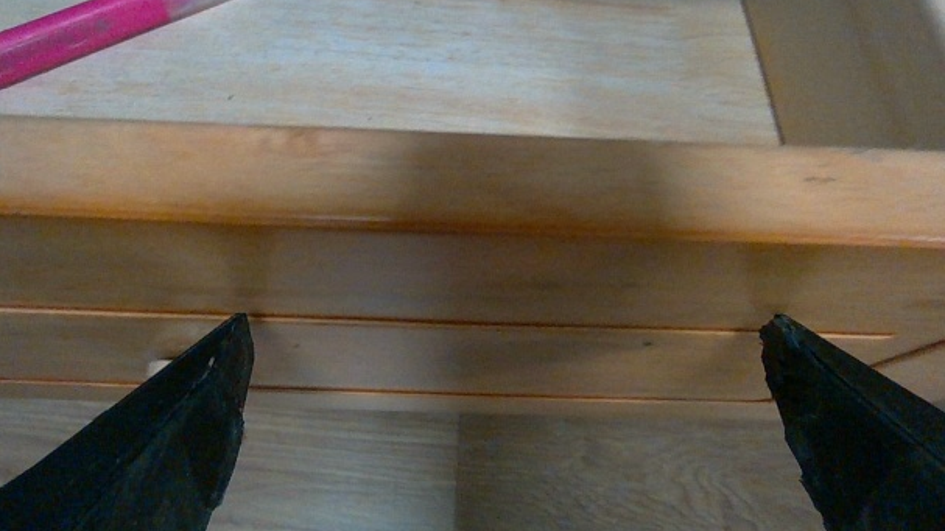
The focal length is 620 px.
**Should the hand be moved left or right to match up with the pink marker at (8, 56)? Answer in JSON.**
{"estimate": "left"}

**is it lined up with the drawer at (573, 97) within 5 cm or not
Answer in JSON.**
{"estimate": true}

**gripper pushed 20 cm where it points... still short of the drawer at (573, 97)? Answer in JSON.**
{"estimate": false}

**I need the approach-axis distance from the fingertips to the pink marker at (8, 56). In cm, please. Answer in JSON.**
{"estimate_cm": 11.4}

